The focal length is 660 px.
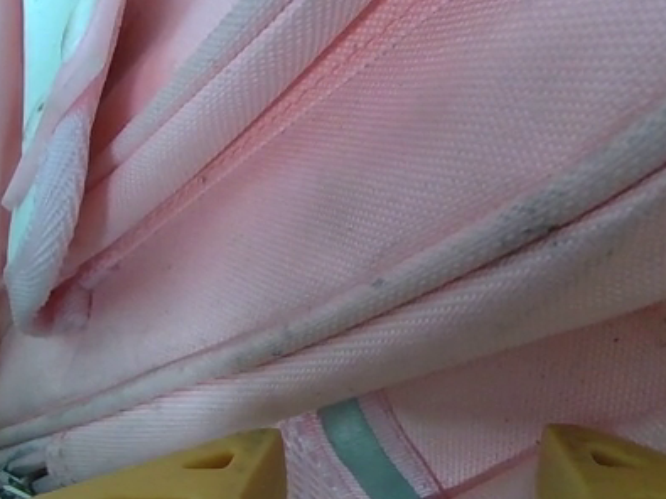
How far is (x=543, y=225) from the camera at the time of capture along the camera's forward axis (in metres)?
0.074

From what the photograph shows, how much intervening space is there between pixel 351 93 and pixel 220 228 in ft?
0.113

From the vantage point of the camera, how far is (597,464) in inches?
2.98

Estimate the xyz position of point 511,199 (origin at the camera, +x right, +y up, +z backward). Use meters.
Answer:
(0.019, 0.005, -0.067)

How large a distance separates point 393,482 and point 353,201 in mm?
46

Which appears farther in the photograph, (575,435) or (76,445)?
(76,445)

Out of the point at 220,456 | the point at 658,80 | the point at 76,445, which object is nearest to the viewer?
the point at 658,80

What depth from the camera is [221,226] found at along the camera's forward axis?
10.9 cm

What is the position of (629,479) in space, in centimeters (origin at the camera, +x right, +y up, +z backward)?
(3.4, -2.6, -7.2)

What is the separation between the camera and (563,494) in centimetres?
7.9

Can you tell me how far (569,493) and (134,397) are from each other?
0.257 ft

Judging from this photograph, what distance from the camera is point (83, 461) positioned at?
0.140m

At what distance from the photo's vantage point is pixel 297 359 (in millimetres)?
94

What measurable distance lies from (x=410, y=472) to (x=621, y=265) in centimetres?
4.9

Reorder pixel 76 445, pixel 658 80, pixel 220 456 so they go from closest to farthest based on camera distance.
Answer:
1. pixel 658 80
2. pixel 220 456
3. pixel 76 445

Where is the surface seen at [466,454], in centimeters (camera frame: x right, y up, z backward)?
(2.0, -3.0, -9.7)

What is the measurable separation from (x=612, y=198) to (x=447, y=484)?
54 millimetres

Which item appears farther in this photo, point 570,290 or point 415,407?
point 415,407

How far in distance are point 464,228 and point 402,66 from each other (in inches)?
0.89

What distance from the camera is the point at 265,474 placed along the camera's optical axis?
0.278 ft

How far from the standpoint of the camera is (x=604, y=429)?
8.3 cm

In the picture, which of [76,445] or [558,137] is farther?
[76,445]

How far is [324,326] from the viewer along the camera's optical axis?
0.287 feet
